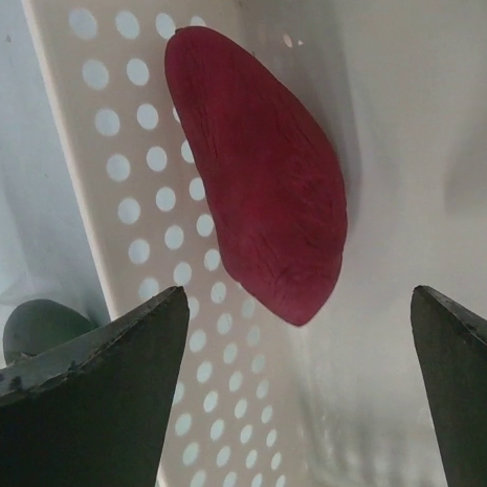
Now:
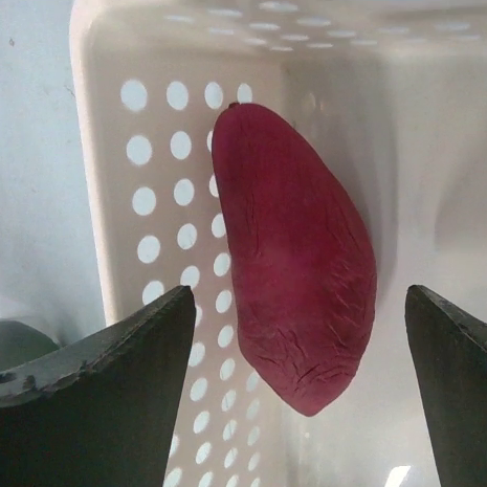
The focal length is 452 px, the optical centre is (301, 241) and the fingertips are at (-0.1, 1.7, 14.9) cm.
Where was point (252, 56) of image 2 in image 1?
out of view
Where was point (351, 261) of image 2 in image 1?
[308, 161]
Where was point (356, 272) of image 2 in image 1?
[316, 172]
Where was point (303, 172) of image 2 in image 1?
[249, 80]
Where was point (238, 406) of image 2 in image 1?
[236, 331]
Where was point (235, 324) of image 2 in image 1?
[216, 245]
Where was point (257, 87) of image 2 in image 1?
[210, 19]
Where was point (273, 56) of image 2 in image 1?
out of view
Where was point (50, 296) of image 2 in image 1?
[74, 273]
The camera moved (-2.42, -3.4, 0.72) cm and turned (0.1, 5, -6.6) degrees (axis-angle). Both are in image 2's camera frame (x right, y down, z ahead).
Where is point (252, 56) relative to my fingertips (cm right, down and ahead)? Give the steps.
Same point in image 1: out of view, so can't triangulate
Depth by eye ≈ 15.5 cm
Right of the camera = (x - centre x) * depth / focal length = (252 - 301) * 15.5 / 452 = -1.7 cm
Down from the camera = (y - centre y) * depth / focal length = (56 - 241) * 15.5 / 452 = -6.3 cm
Offset = (right, down, depth) - fingertips = (-1.7, -6.3, 15.5) - (-0.1, 1.7, 14.9) = (-1.6, -8.0, 0.6) cm
Between the fingers? no
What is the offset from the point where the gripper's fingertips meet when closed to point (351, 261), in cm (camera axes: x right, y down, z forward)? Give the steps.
Same point in image 1: (308, 161)
Lens distortion: small
Corrected for the turn = (308, 161) rotated by (-0.1, -5, 6.6) degrees = (278, 161)
Shift in y = 161 - 261 = -100 px
Pixels from centre = 161 - 241 = -80 px
Depth = (focal length * move down - pixels from centre * move ahead) / shift = (452 * (-3.4) - (-80) * 0.72) / (-100) = (-1536.8 - (-57.6)) / (-100) = -1479.2 / (-100) = 14.8 cm
Right of the camera = (x - centre x) * depth / focal length = (351 - 301) * 14.8 / 452 = 1.6 cm
Down from the camera = (y - centre y) * depth / focal length = (261 - 241) * 14.8 / 452 = 0.7 cm
Offset = (right, down, depth) - fingertips = (1.6, 0.7, 14.8) - (-0.1, 1.7, 14.9) = (1.7, -1.0, -0.1) cm
Between the fingers? maybe
